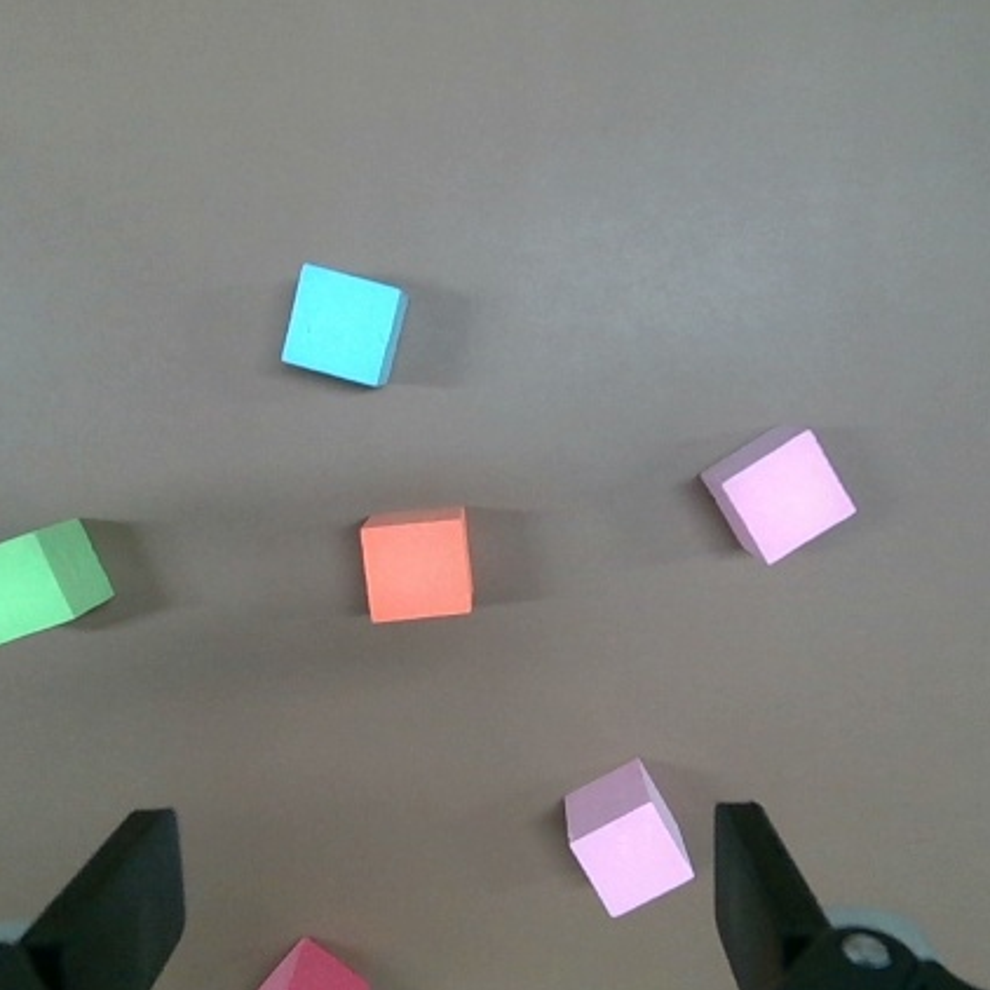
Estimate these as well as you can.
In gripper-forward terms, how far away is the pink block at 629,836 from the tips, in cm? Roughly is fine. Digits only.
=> 38
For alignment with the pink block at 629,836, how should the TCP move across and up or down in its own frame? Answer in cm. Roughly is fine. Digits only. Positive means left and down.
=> (-9, 21)
